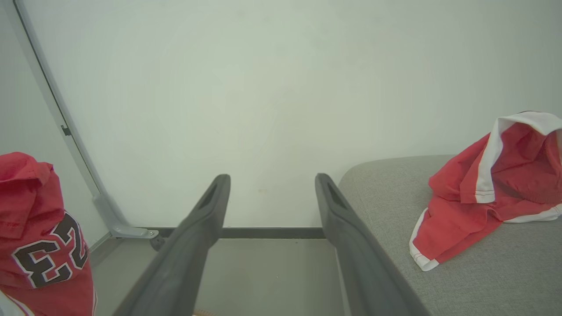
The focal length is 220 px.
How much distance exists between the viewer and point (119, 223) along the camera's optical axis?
2.806ft

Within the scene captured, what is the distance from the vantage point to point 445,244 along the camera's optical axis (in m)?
0.257

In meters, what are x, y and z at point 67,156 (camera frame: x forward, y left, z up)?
(0.711, 0.745, 0.067)

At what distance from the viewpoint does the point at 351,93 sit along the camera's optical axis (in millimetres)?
565

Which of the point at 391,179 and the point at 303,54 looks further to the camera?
the point at 303,54

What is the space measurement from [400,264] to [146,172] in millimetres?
822

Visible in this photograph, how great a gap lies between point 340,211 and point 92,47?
2.854 feet

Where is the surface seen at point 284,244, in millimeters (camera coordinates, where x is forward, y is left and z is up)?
(798, -10, -258)

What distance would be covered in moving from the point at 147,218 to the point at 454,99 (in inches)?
44.11

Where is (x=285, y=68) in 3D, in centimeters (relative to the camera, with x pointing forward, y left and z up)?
(56.0, -1.0, 28.0)

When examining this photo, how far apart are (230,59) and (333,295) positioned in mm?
712

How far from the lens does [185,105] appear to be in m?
0.642

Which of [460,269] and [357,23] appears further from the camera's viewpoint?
[357,23]

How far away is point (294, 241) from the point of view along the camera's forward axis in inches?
31.76

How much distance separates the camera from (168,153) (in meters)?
0.724

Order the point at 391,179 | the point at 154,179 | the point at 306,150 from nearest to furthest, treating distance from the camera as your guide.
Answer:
the point at 391,179 → the point at 306,150 → the point at 154,179

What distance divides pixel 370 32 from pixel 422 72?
0.533 ft

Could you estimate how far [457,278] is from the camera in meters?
0.242

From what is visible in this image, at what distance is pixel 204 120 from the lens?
65.5cm

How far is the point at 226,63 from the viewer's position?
0.574 m

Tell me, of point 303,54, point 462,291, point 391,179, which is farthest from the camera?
point 303,54

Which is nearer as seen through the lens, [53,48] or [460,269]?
[460,269]

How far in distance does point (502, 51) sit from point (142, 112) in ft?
3.247
